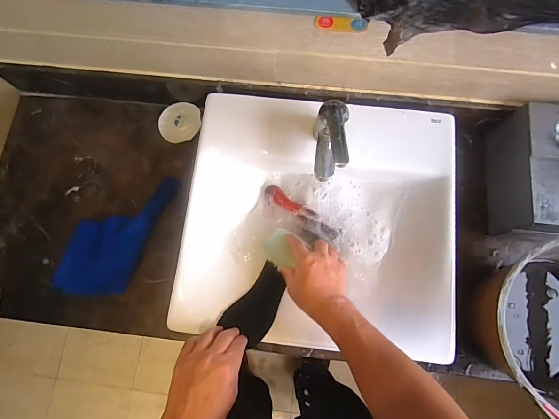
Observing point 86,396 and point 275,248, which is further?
point 86,396

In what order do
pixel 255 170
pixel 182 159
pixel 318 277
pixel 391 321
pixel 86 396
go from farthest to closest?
pixel 86 396
pixel 182 159
pixel 255 170
pixel 391 321
pixel 318 277

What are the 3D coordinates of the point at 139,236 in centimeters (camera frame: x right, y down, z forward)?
(-28.3, 5.5, 69.0)

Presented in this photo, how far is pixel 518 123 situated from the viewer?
0.64 metres

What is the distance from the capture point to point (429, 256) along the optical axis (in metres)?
0.57

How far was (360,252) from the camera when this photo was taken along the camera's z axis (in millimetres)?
621

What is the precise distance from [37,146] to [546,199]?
3.314ft

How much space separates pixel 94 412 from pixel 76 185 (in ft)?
3.34

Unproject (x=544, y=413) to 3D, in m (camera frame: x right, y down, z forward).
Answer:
(0.349, 0.269, 0.450)

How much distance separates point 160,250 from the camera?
0.70 meters

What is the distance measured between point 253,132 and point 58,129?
18.41 inches

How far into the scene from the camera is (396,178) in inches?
24.93

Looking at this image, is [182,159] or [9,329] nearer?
[182,159]

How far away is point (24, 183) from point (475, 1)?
87.3 cm

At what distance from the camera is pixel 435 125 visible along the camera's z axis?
0.61m

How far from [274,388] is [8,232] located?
0.96 meters

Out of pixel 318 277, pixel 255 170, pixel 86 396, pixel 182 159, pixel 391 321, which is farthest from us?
pixel 86 396

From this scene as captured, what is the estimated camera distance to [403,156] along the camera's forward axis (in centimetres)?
63.2

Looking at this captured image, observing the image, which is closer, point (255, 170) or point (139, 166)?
point (255, 170)

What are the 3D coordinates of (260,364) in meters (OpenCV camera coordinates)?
(-0.070, 0.566, 1.245)

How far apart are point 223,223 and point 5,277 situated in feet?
1.57

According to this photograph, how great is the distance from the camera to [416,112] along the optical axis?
2.062 feet

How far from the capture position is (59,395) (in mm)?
1271
